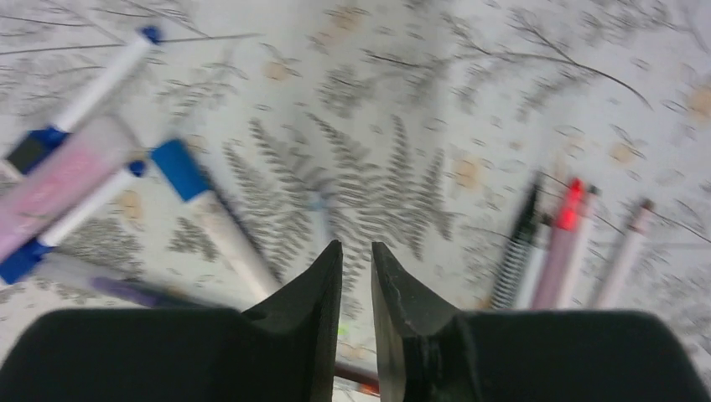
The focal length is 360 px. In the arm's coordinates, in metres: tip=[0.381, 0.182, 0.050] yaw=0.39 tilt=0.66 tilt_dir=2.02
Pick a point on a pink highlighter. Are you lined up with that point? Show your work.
Pink highlighter: at (92, 154)
Going straight down, the gripper lands at: (361, 220)
Error right in the image ~ -0.133 m
Error up in the image ~ 0.036 m
Image right, in the arm's axes = (cos(yaw), sin(yaw)) = (cos(0.39), sin(0.39)) = (0.925, 0.380)
Image up, in the arm's axes = (-sin(yaw), cos(yaw)) = (-0.380, 0.925)
Move = error right * image right + error up * image up = -0.133 * (0.925, 0.380) + 0.036 * (-0.380, 0.925) = (-0.137, -0.017) m
Goal = tip + move = (0.381, 0.182) + (-0.137, -0.017) = (0.244, 0.165) m
Length of the move = sqrt((-0.137)**2 + (-0.017)**2) = 0.138 m
Lined up (within 0.02 m)? 0.138 >= 0.02, so no
